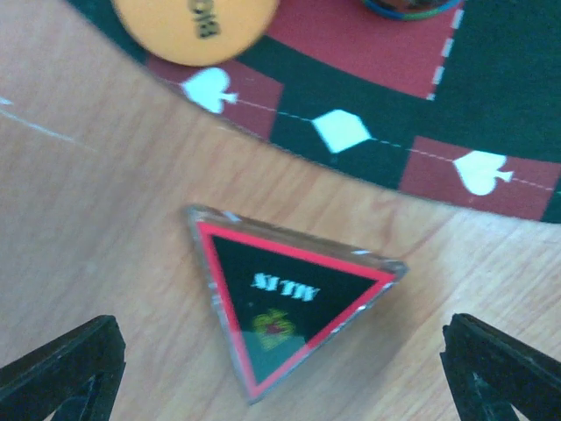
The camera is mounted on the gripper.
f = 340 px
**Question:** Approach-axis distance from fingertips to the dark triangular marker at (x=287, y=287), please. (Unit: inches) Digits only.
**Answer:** 0.5

